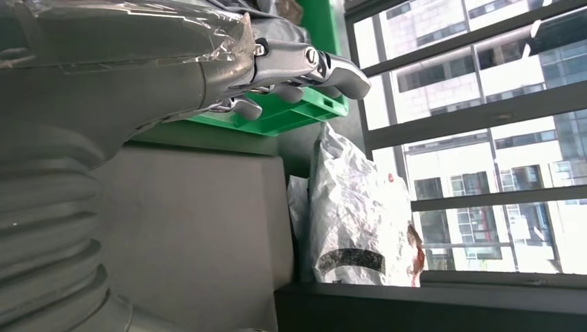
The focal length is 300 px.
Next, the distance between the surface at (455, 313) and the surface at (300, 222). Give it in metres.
Around 0.231 m
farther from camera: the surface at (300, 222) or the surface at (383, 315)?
The surface at (300, 222)
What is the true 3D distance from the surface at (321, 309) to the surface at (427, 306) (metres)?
Around 0.103 m
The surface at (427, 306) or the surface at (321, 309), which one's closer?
The surface at (427, 306)
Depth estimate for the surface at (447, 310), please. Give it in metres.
Around 0.233 m
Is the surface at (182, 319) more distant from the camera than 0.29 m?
Nope
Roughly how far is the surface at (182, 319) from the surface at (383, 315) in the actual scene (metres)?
Around 0.169 m
